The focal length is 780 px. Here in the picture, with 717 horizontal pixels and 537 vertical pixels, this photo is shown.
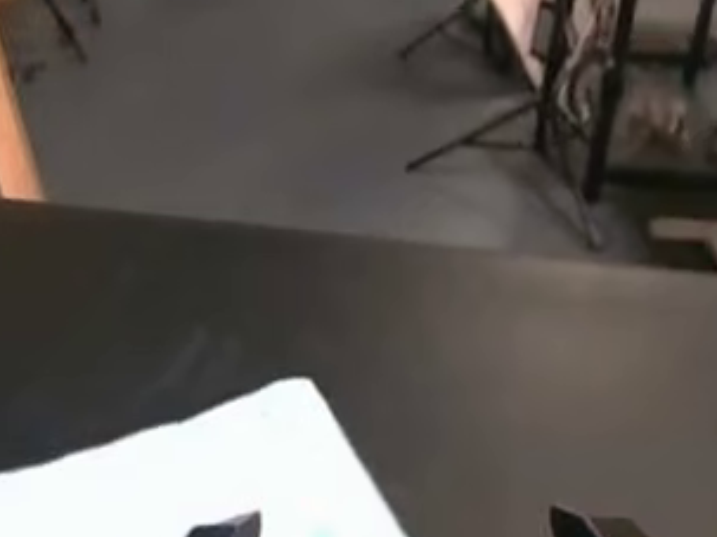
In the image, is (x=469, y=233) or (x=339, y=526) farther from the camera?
(x=469, y=233)

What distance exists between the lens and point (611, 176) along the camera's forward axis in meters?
2.182

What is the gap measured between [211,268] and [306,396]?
10.4 centimetres

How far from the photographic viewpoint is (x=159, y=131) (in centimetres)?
257.2

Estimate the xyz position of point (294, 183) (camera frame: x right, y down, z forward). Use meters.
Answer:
(-0.181, -0.237, 2.263)

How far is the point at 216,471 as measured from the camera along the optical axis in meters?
0.265

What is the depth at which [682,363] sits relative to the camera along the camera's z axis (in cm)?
31.5

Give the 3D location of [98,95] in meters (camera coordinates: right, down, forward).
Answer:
(-0.913, -0.599, 2.817)

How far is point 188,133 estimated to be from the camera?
2554 millimetres

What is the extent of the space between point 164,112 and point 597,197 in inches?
57.50

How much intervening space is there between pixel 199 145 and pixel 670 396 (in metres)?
2.311

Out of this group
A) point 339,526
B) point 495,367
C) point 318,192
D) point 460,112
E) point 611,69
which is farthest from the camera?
point 460,112

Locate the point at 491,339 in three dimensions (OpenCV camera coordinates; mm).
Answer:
(56, 30, 328)

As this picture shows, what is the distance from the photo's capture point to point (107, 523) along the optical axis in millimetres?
246

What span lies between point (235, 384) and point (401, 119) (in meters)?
2.406

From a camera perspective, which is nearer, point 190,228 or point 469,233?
point 190,228

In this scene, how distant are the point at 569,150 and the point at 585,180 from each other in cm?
23.7

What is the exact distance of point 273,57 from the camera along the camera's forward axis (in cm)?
316.0

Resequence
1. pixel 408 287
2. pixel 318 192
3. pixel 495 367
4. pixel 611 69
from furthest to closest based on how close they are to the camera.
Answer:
pixel 318 192 > pixel 611 69 > pixel 408 287 > pixel 495 367

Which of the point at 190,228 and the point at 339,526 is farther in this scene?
the point at 190,228

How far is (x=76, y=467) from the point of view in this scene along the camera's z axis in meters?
0.265

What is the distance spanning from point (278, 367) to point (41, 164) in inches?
89.63

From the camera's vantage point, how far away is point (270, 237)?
1.299 ft
